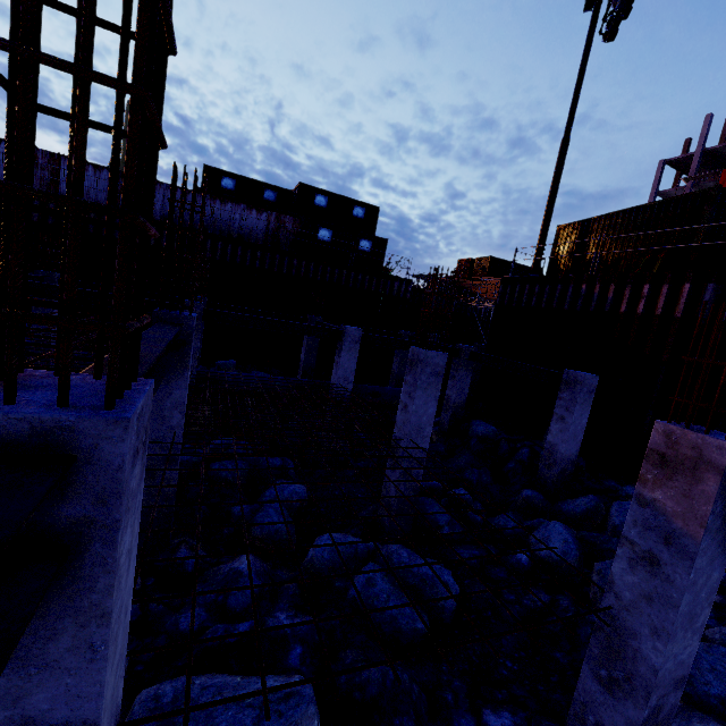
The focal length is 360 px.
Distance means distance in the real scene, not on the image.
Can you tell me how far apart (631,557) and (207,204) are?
23.2 m

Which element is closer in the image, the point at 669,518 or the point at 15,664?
the point at 15,664

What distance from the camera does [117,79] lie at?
1.18m

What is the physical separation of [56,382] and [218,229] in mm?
22071

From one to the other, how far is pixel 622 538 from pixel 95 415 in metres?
4.72

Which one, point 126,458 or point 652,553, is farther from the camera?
point 652,553

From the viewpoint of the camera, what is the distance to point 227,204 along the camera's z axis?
20891 millimetres

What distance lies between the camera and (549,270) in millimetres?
16094

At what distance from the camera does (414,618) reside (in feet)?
17.8

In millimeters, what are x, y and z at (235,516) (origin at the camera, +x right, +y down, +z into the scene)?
(-2829, 3407, 8047)

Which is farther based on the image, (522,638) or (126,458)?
(522,638)

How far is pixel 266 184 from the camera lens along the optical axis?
26.0 metres

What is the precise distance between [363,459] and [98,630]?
12364 mm

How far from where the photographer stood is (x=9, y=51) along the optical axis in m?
1.08

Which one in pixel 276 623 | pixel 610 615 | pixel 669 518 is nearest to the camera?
pixel 669 518

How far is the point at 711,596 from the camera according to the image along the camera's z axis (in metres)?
3.50

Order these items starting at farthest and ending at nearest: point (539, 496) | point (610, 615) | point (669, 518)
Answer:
point (539, 496)
point (610, 615)
point (669, 518)

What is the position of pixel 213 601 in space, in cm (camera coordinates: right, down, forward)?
(-211, 338, 514)

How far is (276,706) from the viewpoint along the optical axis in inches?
117

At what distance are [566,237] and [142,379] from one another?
1759cm

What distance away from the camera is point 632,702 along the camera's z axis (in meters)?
3.54

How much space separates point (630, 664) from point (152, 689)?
4494 mm

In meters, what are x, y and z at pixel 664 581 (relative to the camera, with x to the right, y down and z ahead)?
(2.84, 2.06, 3.42)
